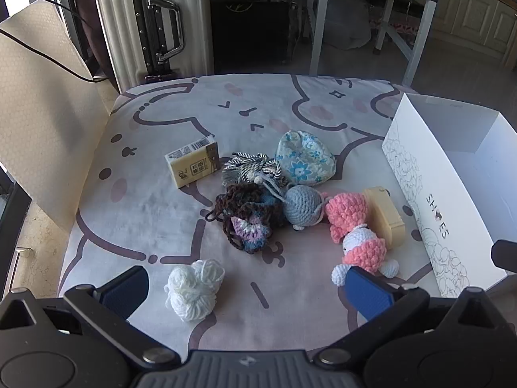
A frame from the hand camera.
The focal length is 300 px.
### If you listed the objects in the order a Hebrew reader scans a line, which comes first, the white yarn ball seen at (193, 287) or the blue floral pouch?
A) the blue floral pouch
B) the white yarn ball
A

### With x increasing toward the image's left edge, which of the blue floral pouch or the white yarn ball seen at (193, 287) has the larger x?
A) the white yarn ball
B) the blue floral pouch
A

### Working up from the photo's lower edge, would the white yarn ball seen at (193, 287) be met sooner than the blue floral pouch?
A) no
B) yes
B

